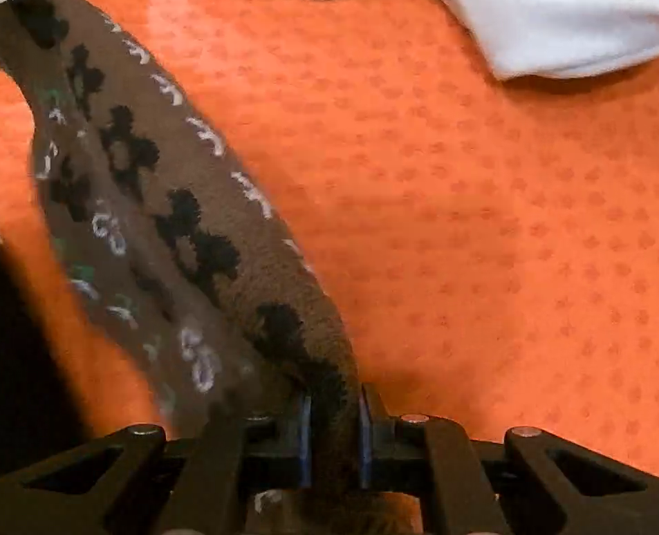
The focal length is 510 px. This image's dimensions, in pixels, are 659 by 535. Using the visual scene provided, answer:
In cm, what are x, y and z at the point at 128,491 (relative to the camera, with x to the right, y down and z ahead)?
(-3.0, 3.3, 6.6)

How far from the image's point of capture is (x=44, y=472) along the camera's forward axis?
0.067 m

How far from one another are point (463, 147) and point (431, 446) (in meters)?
0.302

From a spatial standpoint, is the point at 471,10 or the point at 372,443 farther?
the point at 471,10

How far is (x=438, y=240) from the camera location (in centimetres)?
33.3

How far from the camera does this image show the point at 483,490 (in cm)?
6.7

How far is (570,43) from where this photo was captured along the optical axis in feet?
0.932

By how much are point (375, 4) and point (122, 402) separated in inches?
15.24

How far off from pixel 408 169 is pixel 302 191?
0.077m

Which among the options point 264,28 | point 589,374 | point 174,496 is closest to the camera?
point 174,496

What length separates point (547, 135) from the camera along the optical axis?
1.112 feet

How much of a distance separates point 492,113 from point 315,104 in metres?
0.136

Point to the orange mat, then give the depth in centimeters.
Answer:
(487, 222), 33.0 centimeters

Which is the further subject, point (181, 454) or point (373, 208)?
point (373, 208)

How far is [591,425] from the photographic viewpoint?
0.913 ft

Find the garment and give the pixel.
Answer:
(168, 201)

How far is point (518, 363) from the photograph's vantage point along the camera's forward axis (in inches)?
11.81

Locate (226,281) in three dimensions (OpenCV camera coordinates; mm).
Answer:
(-27, 4, 132)

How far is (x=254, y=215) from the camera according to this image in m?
0.133
